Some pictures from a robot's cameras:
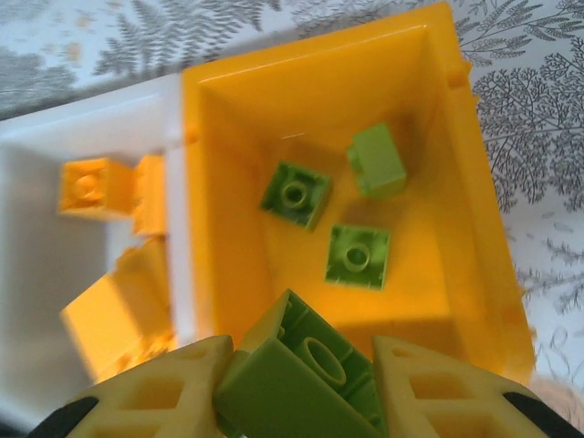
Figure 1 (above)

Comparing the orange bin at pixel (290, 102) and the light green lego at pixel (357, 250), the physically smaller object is the light green lego.
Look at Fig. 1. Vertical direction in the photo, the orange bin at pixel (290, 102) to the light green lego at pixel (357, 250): down.
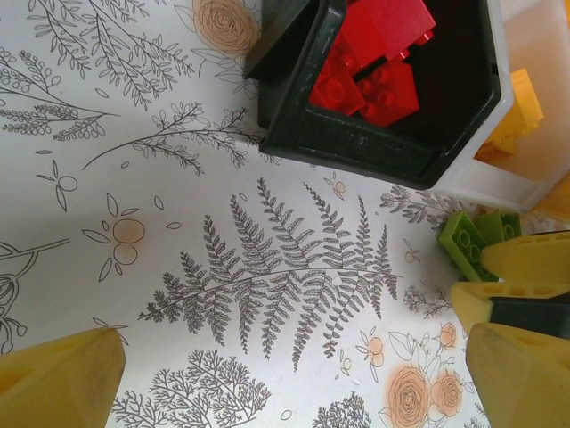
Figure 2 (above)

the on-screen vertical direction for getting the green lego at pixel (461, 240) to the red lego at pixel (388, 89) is up
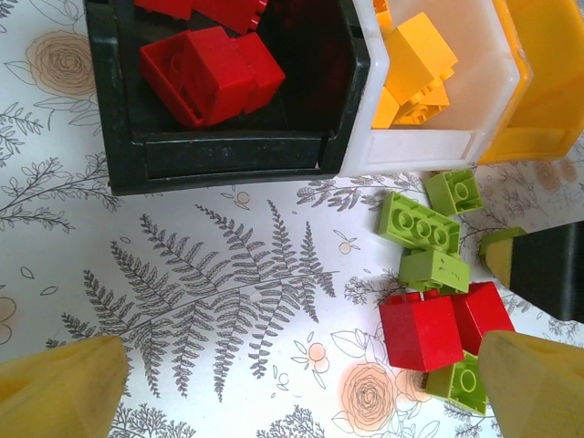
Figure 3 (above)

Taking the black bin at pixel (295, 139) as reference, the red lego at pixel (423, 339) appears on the right side in the photo.
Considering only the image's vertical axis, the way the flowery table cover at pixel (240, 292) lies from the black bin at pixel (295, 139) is down.
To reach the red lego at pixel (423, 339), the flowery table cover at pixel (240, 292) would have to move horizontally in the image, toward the right.
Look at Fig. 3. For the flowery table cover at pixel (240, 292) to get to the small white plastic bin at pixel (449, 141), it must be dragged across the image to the right.
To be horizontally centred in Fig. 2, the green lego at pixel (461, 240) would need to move left.
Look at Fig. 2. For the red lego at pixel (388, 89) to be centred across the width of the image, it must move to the left.
